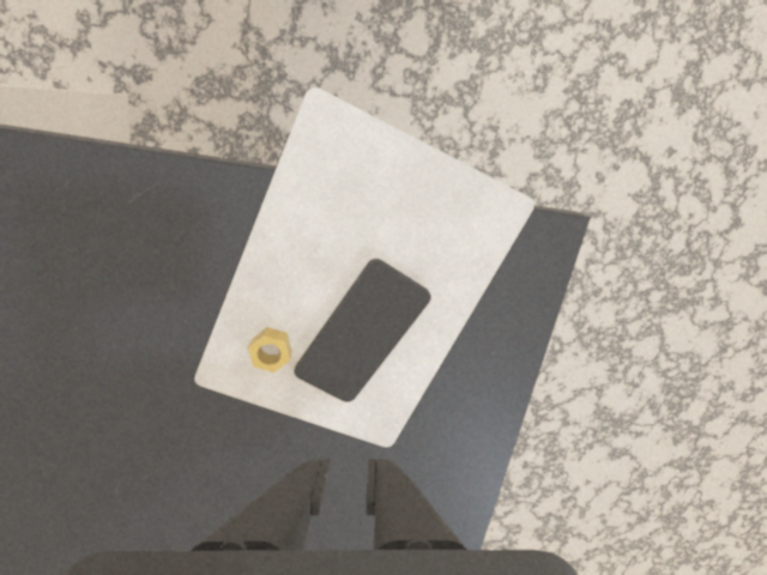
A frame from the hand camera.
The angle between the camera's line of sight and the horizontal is 68°.
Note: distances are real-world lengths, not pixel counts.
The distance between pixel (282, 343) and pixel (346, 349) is 68 mm.
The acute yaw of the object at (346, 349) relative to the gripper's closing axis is 55°.
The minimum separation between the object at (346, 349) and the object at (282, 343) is 11 mm.
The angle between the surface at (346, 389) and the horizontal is 0°.
